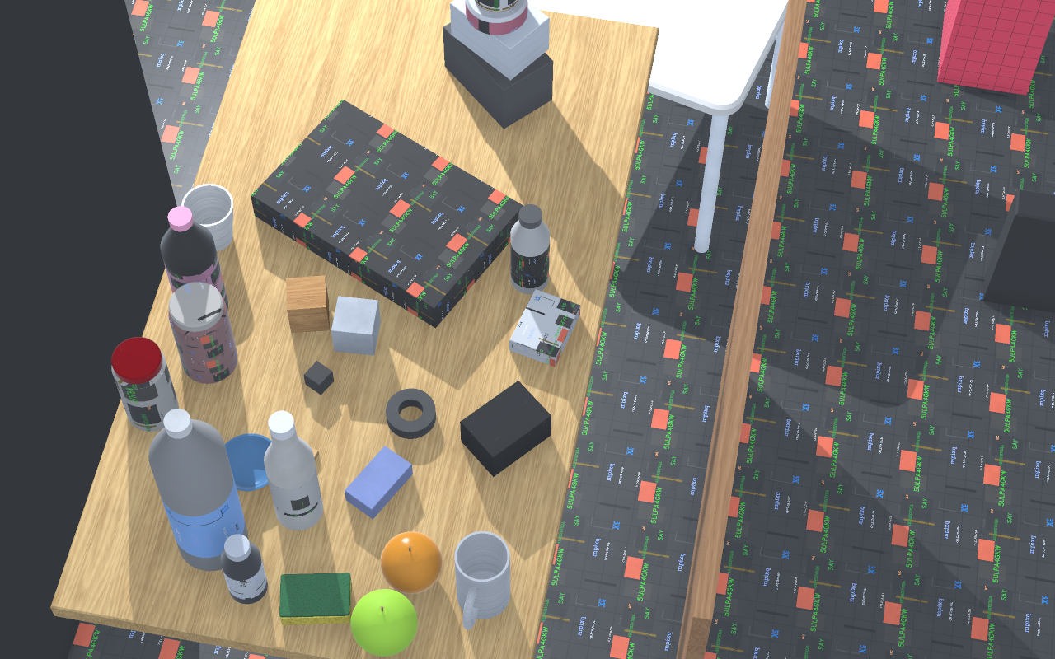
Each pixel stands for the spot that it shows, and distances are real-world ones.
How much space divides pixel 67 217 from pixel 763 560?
1.340 metres

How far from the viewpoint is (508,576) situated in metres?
2.394

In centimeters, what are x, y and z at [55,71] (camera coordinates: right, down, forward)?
(-68.0, -37.2, 287.8)

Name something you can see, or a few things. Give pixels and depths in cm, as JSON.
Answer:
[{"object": "cube", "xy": [356, 325], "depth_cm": 260.0}]

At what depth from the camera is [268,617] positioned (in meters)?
2.446

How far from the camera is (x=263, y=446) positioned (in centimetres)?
255.4

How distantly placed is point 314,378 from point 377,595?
0.339 meters

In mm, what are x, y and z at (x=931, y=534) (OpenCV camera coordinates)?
(716, 363, 3536)

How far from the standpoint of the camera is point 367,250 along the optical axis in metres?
2.664

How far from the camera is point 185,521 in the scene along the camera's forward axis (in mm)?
2357

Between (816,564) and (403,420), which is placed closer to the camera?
(403,420)

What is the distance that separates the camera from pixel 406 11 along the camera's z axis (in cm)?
294.2

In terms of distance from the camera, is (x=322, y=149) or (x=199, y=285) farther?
(x=322, y=149)

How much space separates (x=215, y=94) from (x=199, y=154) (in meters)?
0.151

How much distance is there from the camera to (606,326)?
12.318ft

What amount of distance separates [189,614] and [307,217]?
1.869 ft

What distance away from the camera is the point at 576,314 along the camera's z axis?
2.644 m

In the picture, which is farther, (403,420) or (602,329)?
(602,329)
